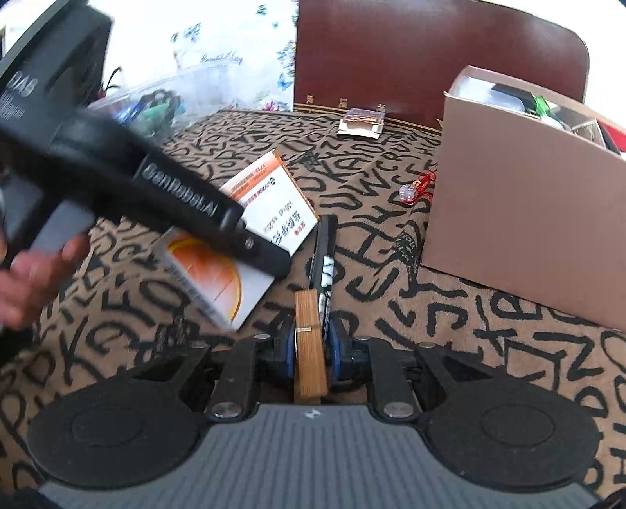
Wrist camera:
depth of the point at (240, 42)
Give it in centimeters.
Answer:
Roughly 50.1 cm from the viewpoint.
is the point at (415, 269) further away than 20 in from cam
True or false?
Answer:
false
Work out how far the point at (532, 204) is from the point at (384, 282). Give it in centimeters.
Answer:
Straight line: 10.3 cm.
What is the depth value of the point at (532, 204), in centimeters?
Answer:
Estimated at 12.4 cm.
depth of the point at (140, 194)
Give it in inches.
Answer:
Approximately 3.2 in.
